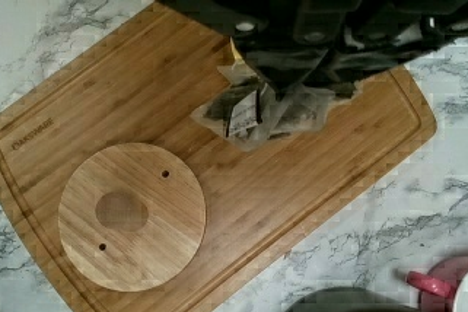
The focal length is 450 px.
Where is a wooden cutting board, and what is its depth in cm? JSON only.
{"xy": [120, 98], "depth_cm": 47.7}
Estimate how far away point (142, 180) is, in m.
0.44
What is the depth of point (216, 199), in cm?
45.7
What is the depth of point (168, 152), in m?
0.44
